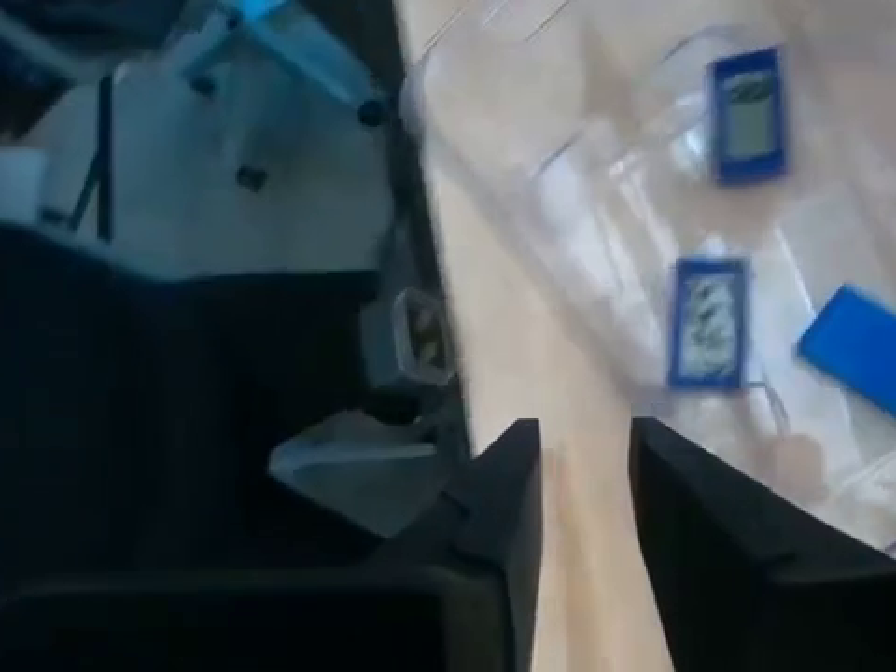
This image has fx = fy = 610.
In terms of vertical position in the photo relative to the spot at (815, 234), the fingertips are further down.
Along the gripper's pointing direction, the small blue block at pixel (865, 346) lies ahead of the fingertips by 14 centimeters.
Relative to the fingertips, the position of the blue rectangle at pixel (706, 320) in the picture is higher.
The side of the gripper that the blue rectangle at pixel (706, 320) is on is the right.
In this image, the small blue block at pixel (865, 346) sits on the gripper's right.
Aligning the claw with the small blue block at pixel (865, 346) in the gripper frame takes 12 centimeters to the right and 4 centimeters down.
